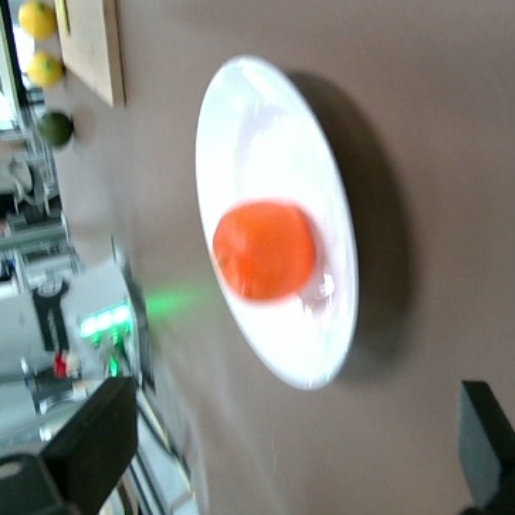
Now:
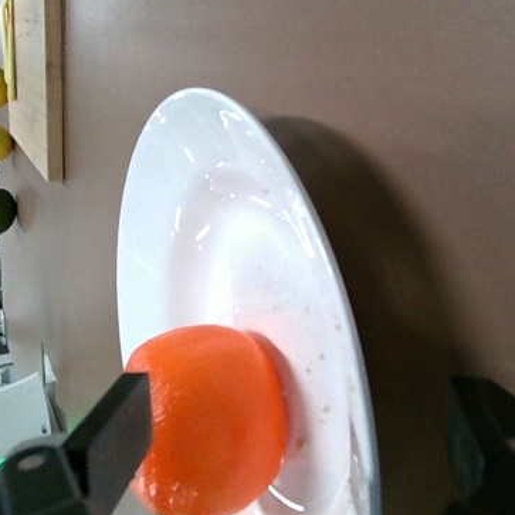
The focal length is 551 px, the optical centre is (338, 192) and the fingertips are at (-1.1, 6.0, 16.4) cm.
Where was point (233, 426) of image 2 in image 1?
[284, 250]
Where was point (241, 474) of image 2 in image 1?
[289, 274]
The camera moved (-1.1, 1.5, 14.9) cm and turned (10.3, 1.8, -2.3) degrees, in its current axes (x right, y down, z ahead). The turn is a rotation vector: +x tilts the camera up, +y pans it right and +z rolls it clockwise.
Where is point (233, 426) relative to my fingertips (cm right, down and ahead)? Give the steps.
In image 1: (284, 250)
Lens distortion: small
Without the rotation = (284, 250) rotated by (-10.3, -1.8, 2.3) degrees = (260, 351)
Parallax in y = 351 - 426 = -75 px
Pixels from centre = 351 - 192 = 159 px
Depth = (focal length * move down - pixels from centre * move ahead) / parallax = (551 * 1.5 - 159 * 14.9) / (-75) = (826.5 - 2369.1) / (-75) = -1542.6 / (-75) = 20.6 cm
Right of the camera = (x - centre x) * depth / focal length = (233 - 338) * 20.6 / 551 = -3.9 cm
Down from the camera = (y - centre y) * depth / focal length = (426 - 192) * 20.6 / 551 = 8.7 cm
Offset = (right, down, depth) - fingertips = (-3.9, 8.7, 20.6) - (-1.1, 6.0, 16.4) = (-2.8, 2.7, 4.2) cm
If I closed now, would that point be between the fingertips? no
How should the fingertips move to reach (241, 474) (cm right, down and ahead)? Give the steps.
In image 1: (289, 274)
Lens distortion: small
Without the rotation = (289, 274) rotated by (-10.3, -1.8, 2.3) degrees = (263, 377)
Parallax in y = 377 - 474 = -97 px
Pixels from centre = 377 - 192 = 185 px
Depth = (focal length * move down - pixels from centre * move ahead) / parallax = (551 * 1.5 - 185 * 14.9) / (-97) = (826.5 - 2756.5) / (-97) = -1930 / (-97) = 19.9 cm
Right of the camera = (x - centre x) * depth / focal length = (241 - 338) * 19.9 / 551 = -3.5 cm
Down from the camera = (y - centre y) * depth / focal length = (474 - 192) * 19.9 / 551 = 10.2 cm
Offset = (right, down, depth) - fingertips = (-3.5, 10.2, 19.9) - (-1.1, 6.0, 16.4) = (-2.4, 4.2, 3.5) cm
If I closed now, would that point be between the fingertips? no
